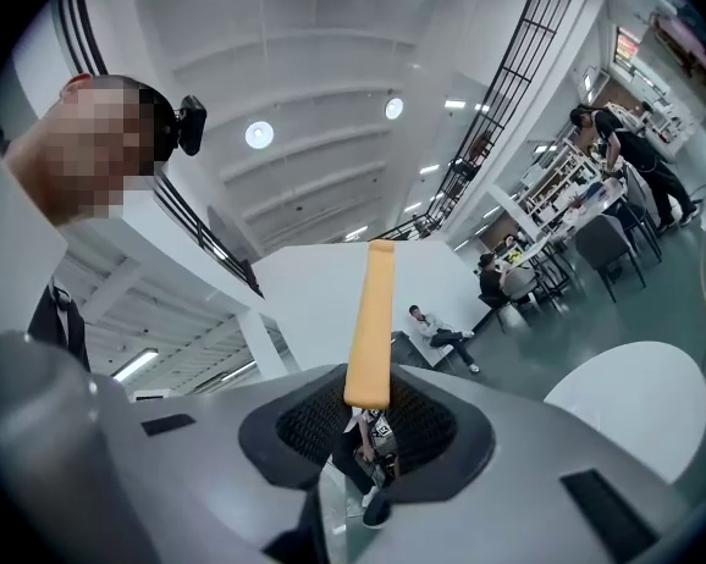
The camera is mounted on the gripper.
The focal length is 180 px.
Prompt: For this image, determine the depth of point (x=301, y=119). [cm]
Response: approx. 366.2 centimeters

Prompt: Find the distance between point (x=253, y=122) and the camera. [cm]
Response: approx. 312.9 centimeters

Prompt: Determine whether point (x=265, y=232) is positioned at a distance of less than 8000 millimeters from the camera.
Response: yep

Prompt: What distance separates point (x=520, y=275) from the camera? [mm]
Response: approx. 1761 millimeters

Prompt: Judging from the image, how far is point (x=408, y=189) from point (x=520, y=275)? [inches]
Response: approx. 235.6 inches

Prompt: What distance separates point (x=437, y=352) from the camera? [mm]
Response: approx. 2926 millimeters

